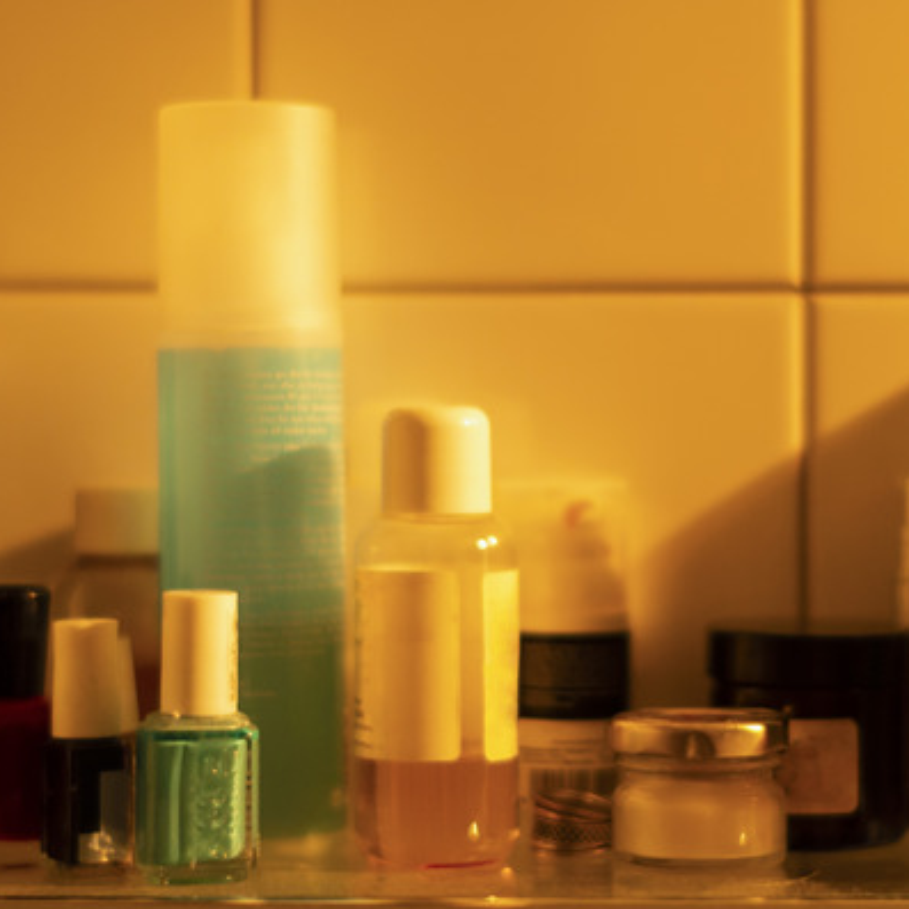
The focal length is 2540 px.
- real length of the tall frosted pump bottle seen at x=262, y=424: 188 millimeters.
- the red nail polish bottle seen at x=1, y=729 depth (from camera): 623 millimeters.
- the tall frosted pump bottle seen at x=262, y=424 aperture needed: 44 millimeters.
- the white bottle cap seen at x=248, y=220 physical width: 44 millimeters.
